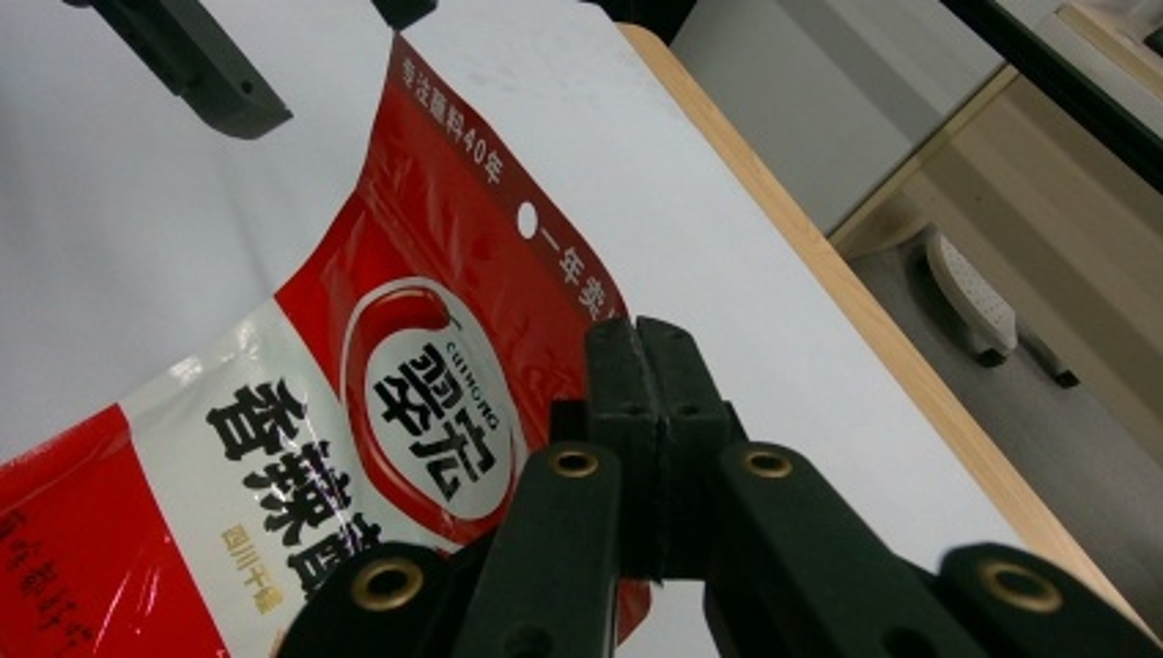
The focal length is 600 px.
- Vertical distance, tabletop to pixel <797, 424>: 0.000 metres
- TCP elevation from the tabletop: 0.147 metres
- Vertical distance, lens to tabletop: 0.228 metres
